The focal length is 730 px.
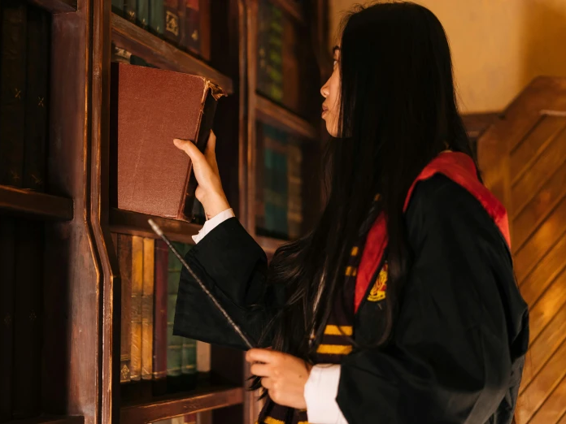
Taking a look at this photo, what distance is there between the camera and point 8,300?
43.5 inches

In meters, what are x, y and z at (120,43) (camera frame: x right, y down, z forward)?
(-0.30, -0.32, 1.36)

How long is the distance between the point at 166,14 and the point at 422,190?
0.83 meters

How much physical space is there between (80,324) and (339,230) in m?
0.46

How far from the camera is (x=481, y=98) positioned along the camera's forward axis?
2.40 metres

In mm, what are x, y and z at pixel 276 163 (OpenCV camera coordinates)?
(-20, -143, 2143)

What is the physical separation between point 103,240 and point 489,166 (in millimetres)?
1331

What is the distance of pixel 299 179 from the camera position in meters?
2.33

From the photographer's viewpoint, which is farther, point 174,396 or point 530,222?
point 530,222

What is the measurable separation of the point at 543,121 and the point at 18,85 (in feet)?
5.11

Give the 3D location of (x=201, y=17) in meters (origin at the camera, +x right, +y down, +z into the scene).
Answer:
(-0.19, -0.46, 1.72)

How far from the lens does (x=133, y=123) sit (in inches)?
49.2

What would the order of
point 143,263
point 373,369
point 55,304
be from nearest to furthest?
point 373,369
point 55,304
point 143,263

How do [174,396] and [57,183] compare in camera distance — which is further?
[174,396]

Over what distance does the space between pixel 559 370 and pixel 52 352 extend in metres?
1.44

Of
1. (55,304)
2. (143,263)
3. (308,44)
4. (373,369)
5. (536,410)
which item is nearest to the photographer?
(373,369)

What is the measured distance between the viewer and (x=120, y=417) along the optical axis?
1.27 meters

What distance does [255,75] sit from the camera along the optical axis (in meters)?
1.88

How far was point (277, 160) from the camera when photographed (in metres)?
2.16

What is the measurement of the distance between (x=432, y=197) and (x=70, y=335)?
627 millimetres

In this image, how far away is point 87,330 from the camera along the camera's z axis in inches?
46.0

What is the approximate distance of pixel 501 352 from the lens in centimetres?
90

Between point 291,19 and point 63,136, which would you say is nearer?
point 63,136
